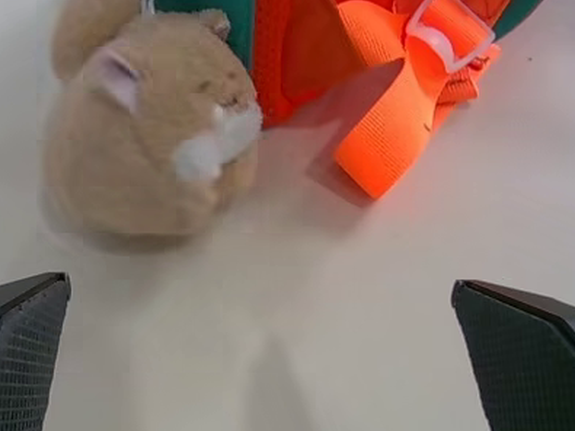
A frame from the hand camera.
How distant is pixel (216, 377) from pixel (239, 393) (metres)? -> 0.009
Pixel (456, 22) vs pixel (239, 393): is the first one farther from the camera? (Y/N) -> Y.
Pixel (319, 220) from pixel (261, 232), distance (metres)? -> 0.022
Tell me the distance from the viewpoint to pixel (319, 220). [metres] -> 0.214
What's the depth of pixel (216, 377) in this frame (metres)? -> 0.174
Does pixel (331, 117) lie beyond 0.5 m of the camera? (Y/N) -> N.
